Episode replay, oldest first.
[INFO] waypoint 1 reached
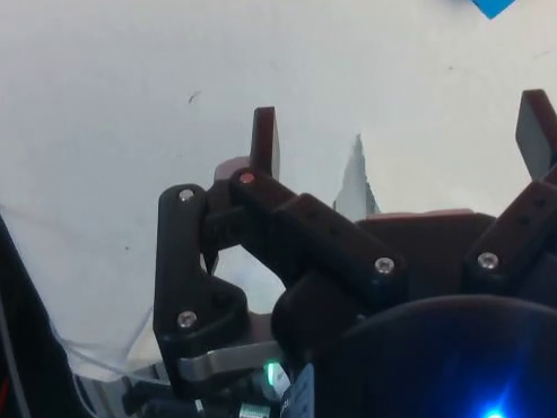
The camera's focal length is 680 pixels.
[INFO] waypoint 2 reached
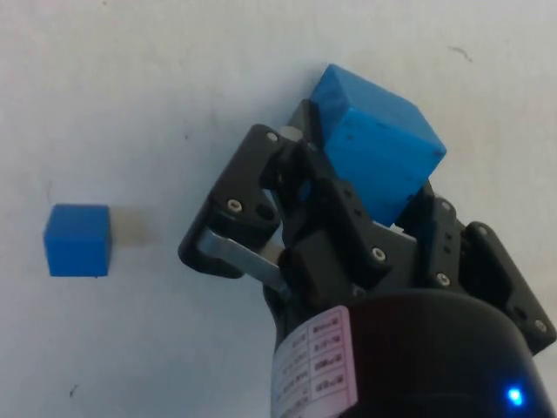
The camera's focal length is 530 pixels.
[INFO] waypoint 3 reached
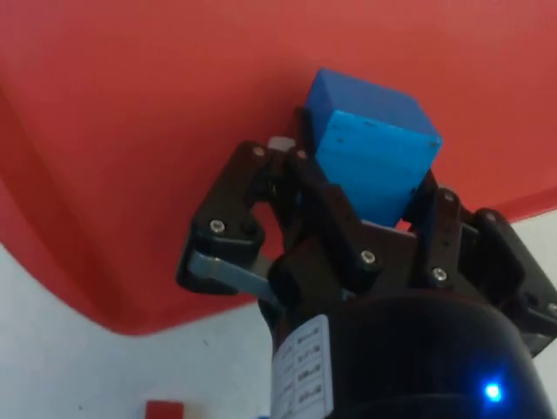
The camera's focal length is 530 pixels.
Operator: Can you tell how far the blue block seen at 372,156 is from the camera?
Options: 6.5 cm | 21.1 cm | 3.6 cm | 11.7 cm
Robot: 21.1 cm
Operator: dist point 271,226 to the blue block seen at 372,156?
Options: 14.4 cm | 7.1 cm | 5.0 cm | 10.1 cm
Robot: 14.4 cm
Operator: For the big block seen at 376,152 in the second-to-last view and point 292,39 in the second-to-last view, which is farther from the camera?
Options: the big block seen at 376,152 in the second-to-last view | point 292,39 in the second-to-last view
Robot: point 292,39 in the second-to-last view
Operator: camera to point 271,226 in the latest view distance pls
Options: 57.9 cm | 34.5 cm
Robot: 34.5 cm
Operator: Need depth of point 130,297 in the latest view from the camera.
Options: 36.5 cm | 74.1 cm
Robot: 36.5 cm
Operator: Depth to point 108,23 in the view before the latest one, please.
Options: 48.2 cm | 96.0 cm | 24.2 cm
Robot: 24.2 cm
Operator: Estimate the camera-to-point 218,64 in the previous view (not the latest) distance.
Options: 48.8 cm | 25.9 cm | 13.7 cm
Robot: 25.9 cm
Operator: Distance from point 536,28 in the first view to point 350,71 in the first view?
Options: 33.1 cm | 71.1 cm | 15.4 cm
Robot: 15.4 cm
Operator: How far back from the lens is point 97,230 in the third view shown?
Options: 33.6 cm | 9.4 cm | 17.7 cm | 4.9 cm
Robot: 33.6 cm
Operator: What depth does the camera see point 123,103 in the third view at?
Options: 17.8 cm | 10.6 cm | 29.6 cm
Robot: 29.6 cm
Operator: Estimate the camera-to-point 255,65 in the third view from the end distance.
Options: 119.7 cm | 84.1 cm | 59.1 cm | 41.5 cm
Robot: 59.1 cm
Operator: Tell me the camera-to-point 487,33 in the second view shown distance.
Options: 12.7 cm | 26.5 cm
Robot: 26.5 cm
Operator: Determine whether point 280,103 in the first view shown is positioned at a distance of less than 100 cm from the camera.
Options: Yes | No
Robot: Yes
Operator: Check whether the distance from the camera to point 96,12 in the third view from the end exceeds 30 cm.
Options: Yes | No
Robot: Yes
